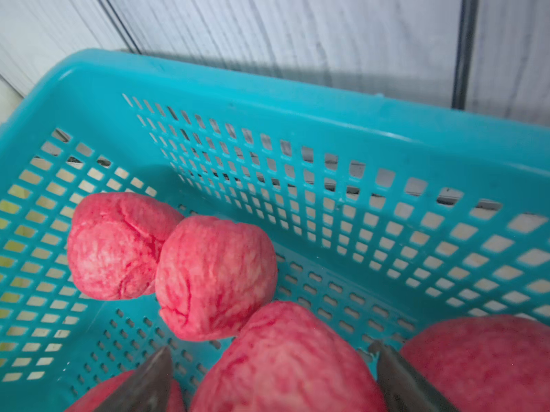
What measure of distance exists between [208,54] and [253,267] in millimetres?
127

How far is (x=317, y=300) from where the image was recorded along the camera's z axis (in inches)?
6.32

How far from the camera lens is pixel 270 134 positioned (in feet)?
0.356

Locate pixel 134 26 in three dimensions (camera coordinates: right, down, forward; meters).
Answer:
(-0.091, -0.107, 0.155)

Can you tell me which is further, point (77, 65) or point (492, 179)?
point (77, 65)

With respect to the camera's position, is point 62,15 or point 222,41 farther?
point 62,15

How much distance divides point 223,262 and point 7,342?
0.181m

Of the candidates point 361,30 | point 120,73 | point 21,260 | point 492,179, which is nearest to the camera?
point 492,179

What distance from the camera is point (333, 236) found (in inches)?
5.80

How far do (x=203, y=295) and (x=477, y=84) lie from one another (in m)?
0.158

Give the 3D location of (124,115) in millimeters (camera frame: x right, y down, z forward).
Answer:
(-107, -60, 168)

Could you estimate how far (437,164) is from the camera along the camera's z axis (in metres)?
0.078

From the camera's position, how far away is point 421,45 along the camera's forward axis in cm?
10.3

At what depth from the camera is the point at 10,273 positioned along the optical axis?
6.09 inches

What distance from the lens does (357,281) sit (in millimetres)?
158

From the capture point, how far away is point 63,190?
0.202 m

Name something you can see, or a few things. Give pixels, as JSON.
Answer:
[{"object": "apple", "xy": [289, 378]}]
